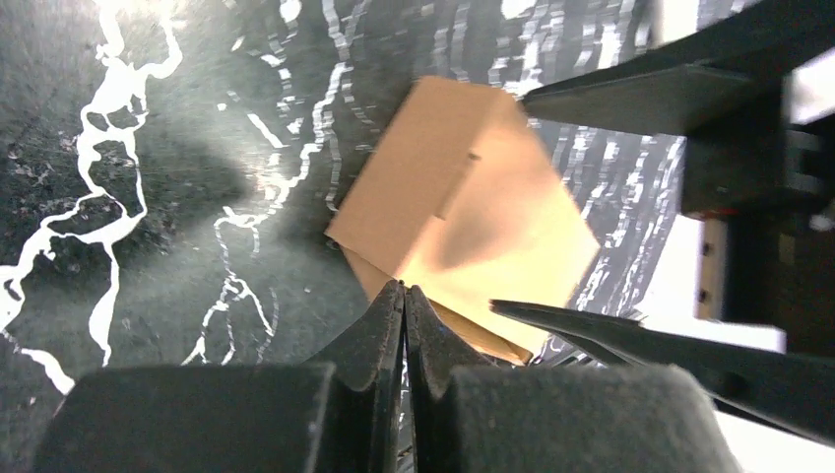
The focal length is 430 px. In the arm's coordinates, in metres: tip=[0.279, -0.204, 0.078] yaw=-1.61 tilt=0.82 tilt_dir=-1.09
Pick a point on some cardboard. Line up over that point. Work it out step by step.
Cardboard: pixel (459, 222)
Spot straight below the gripper: (303, 227)
Gap right in the picture ≈ 0.046 m
Gap up in the picture ≈ 0.007 m
Picture right, in the arm's axes = (cos(yaw), sin(yaw)) = (cos(-1.61), sin(-1.61)) = (-0.039, -0.999)
Picture up, in the arm's axes = (-sin(yaw), cos(yaw)) = (0.999, -0.039)
Move = gap right × picture right + gap up × picture up = 0.046 × (-0.039, -0.999) + 0.007 × (0.999, -0.039) = (0.005, -0.046) m
New position = tip + move = (0.279, -0.204) + (0.005, -0.046) = (0.284, -0.250) m
Distance to move = √(0.005² + (-0.046)²) = 0.046 m
Lined up before the move (within 0.02 m)? 0.046 ≥ 0.02, so no
